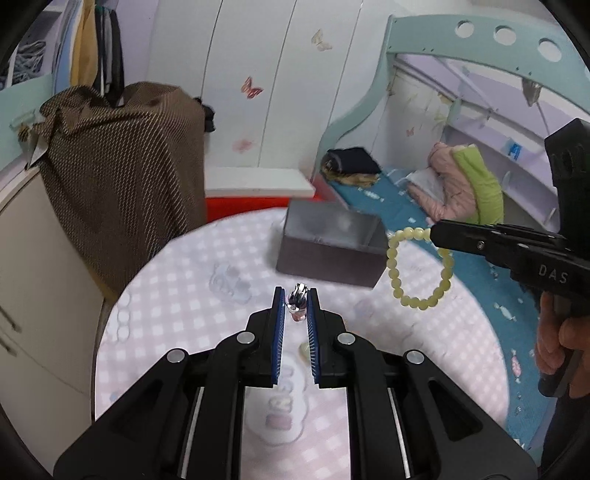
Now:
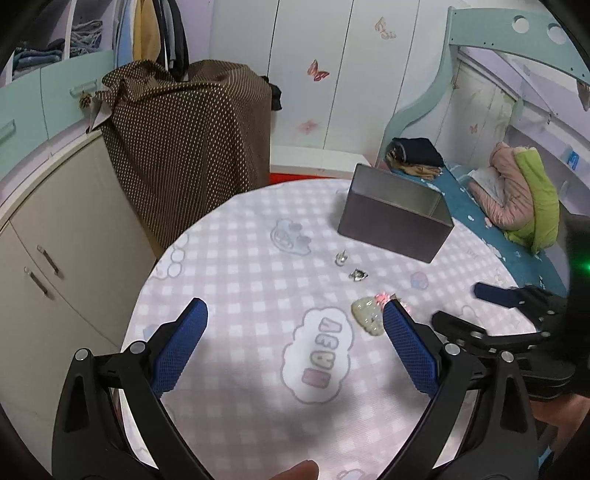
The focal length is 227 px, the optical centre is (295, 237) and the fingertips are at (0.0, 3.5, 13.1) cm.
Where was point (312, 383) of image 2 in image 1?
[276, 426]
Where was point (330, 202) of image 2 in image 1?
[266, 237]
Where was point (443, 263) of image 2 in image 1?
[387, 285]
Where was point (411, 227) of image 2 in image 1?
[349, 259]
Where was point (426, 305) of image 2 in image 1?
[374, 332]
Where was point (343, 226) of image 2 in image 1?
[281, 264]
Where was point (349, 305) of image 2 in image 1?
[296, 348]
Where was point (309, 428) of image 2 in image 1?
[283, 465]
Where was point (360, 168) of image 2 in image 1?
[292, 204]
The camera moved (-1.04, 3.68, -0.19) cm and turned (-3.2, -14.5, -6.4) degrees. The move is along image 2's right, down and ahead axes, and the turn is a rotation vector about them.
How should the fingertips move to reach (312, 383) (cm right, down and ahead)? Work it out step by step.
Match in image 1: (276, 426)
Lens distortion: too large to triangulate
Estimated depth ≈ 16.1 cm
Right of the camera ≈ 1.4 cm
Down from the camera ≈ 12.1 cm
Offset = (right, down, depth) − fingertips = (1.4, 12.1, 16.1) − (0.0, 3.5, 13.1) = (1.4, 8.6, 3.0) cm
Between the fingers? no
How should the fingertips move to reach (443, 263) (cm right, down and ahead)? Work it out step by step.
Match in image 1: (387, 285)
Lens distortion: noticeable, but triangulation still works here
Corrected for the turn = (387, 285) rotated by (3.2, 14.5, 6.4) degrees = (455, 293)
Shift in y = 293 − 263 = 30 px
Pixels from centre = 293 − 237 = 56 px
Depth = (focal length × move down − pixels from centre × move ahead) / shift = (227 × 3.68 − 56 × (-0.19)) / 30 = (835.36 − (-10.64)) / 30 = 846 / 30 = 28.2 cm
Right of the camera ≈ 21.8 cm
Down from the camera ≈ 3.7 cm
Offset = (right, down, depth) − fingertips = (21.8, 3.7, 28.2) − (0.0, 3.5, 13.1) = (21.8, 0.2, 15.1) cm
Between the fingers? no
